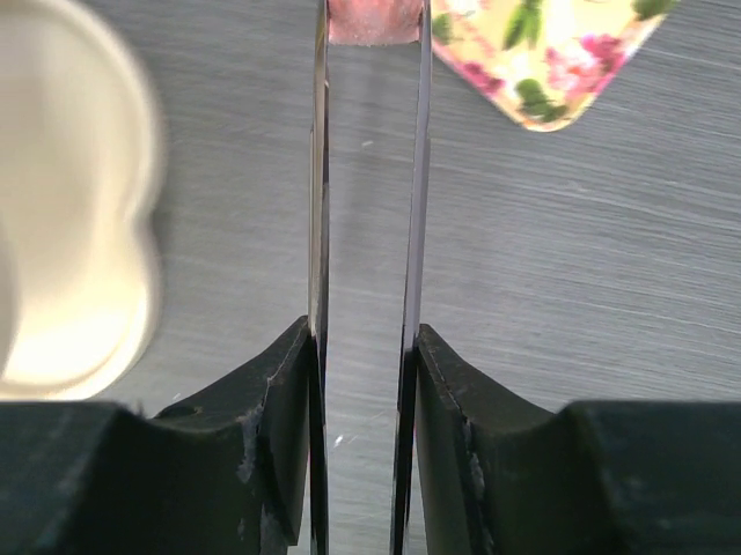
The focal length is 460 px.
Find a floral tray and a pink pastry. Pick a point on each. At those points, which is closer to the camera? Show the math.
Floral tray: pixel (544, 58), depth ≈ 26.0 cm
Pink pastry: pixel (373, 21), depth ≈ 17.3 cm
Depths: 17.3 < 26.0
Closer: pink pastry
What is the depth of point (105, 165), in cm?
26.6
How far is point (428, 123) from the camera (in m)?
0.269
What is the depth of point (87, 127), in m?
0.263
